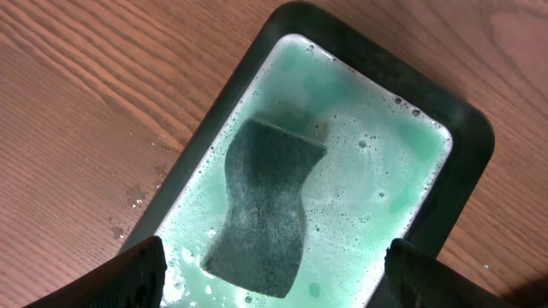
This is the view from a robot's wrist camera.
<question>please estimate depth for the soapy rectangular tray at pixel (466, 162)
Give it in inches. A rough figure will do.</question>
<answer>8 in</answer>
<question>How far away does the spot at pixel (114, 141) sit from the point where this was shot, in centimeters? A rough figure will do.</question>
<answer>22 cm</answer>
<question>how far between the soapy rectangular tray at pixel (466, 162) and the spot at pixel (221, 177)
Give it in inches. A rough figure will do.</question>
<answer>7 in</answer>
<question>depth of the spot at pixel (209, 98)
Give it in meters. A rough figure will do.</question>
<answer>0.23 m</answer>
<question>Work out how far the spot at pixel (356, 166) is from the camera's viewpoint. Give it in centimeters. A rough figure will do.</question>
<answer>23 cm</answer>
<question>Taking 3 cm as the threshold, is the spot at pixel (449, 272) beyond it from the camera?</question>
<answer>yes</answer>
